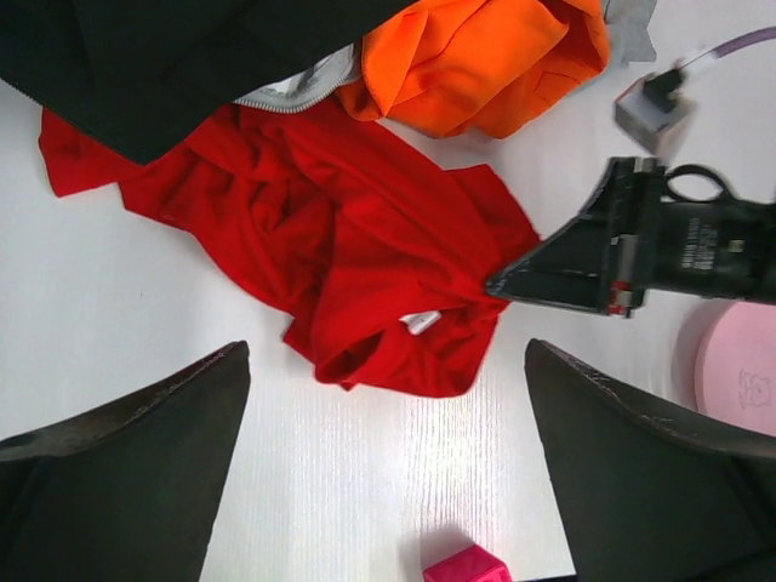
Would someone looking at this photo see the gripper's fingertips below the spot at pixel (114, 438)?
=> No.
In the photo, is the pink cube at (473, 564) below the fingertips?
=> Yes.
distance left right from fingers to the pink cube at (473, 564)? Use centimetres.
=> 6.5 cm to the right or so.
